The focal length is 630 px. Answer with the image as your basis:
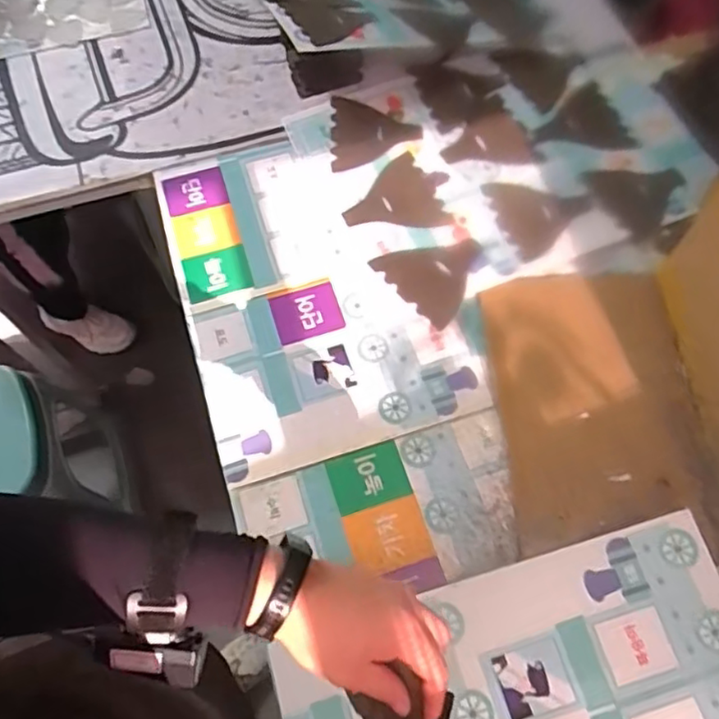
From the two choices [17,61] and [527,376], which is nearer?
[527,376]

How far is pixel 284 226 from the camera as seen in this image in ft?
2.86

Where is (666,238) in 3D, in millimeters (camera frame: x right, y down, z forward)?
(402, -159, 832)

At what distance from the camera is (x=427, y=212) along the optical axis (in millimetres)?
877

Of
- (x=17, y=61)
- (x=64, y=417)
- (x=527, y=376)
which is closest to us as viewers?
(x=527, y=376)

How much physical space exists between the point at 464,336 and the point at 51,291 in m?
1.05

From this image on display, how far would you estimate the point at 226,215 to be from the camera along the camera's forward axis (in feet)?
2.90

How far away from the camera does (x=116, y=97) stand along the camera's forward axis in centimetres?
101.6

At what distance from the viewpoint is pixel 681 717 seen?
0.60 meters

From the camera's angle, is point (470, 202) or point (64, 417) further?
point (64, 417)

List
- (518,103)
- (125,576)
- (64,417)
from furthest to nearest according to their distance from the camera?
(64,417) > (518,103) > (125,576)

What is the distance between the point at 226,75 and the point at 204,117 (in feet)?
0.33

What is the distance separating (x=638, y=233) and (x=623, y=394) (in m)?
0.24

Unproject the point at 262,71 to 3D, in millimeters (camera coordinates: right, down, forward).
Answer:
(-157, -465, 1025)

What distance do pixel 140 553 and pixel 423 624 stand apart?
0.635 ft

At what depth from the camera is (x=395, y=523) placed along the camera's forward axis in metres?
0.69

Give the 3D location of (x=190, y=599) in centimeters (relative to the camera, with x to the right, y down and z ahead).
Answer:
(-10.4, 14.8, 39.0)

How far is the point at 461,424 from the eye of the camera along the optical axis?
29.23 inches

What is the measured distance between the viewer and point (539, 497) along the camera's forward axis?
696 millimetres

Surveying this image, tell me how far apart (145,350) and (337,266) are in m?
0.99

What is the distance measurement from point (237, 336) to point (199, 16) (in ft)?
2.16

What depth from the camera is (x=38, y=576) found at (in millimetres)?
399
